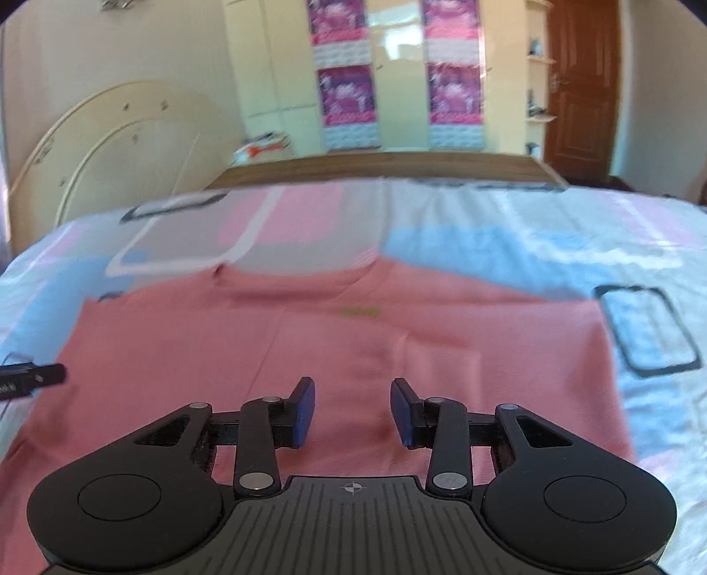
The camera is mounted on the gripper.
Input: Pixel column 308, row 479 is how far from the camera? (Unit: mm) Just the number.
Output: 58
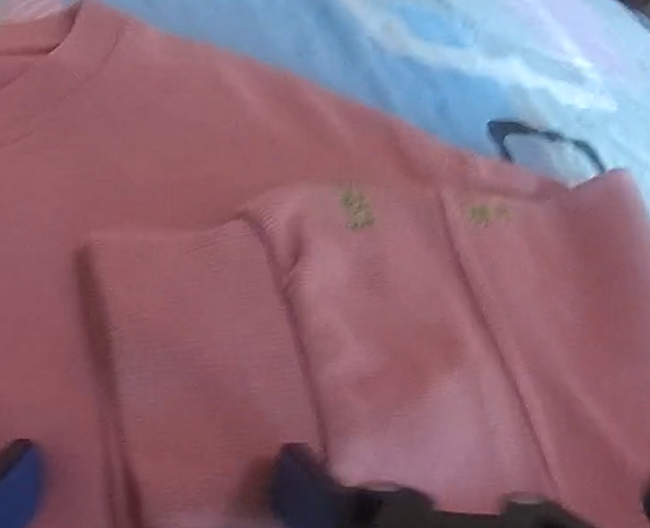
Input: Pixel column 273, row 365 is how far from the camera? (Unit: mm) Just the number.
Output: 171
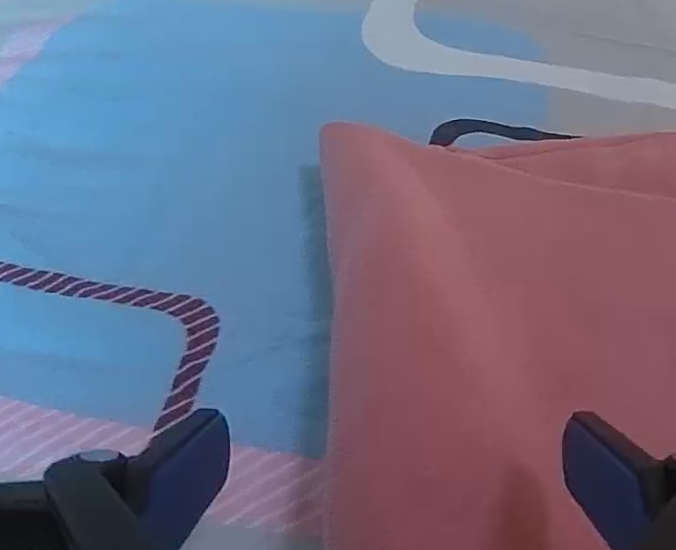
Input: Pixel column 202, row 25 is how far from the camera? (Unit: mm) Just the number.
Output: 361
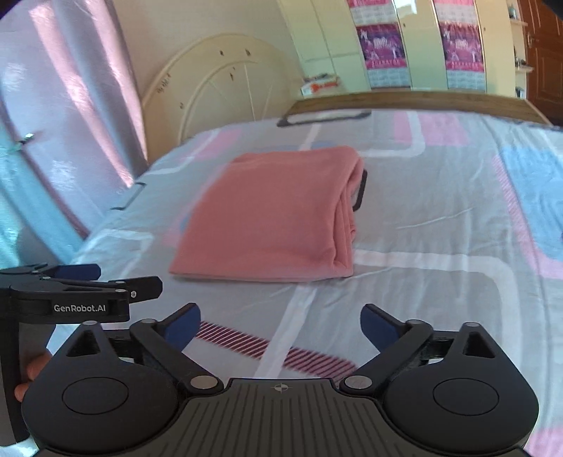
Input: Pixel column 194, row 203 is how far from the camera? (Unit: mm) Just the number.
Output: 504
